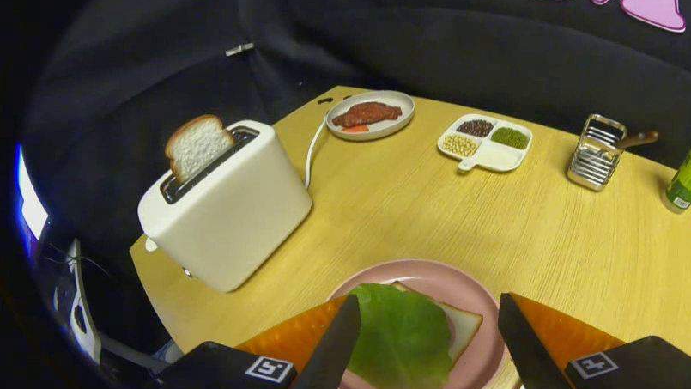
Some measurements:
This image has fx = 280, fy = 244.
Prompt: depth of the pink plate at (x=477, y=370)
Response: 20.8 centimeters.

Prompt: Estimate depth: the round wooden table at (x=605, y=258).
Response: 23.2 centimeters.

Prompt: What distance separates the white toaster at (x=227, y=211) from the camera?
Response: 32.9 centimeters.

